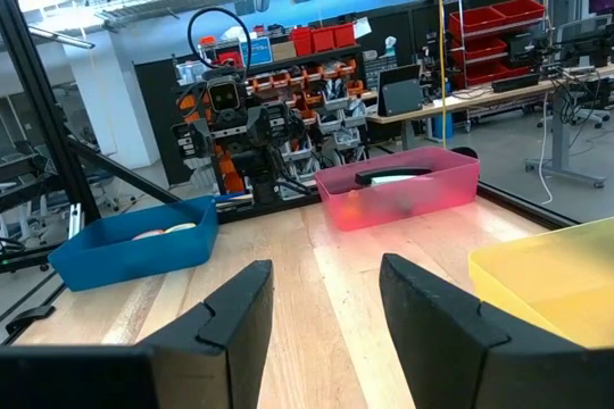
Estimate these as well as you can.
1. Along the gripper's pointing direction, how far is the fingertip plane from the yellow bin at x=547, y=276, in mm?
Around 210 millimetres.
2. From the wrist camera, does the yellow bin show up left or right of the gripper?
Right.
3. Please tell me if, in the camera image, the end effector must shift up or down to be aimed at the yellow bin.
Down.
